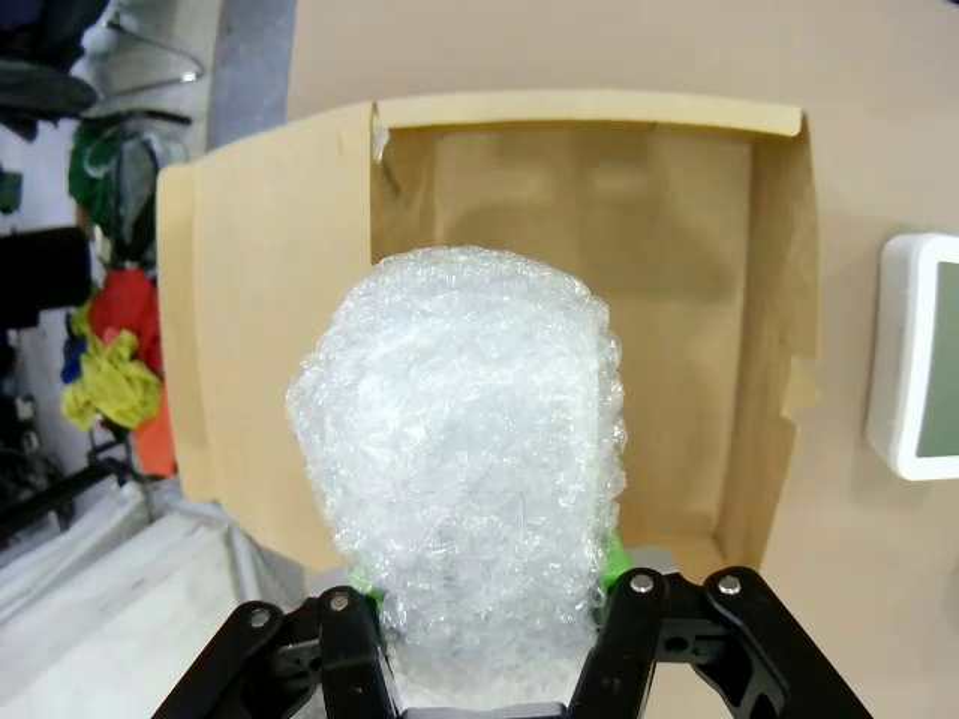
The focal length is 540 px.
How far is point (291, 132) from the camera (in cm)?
24.1
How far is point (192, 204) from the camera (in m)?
0.303
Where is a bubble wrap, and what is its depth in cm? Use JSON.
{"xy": [454, 403], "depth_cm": 9.7}
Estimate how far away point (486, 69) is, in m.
0.281
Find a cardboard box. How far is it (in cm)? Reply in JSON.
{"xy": [675, 201], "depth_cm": 27.7}
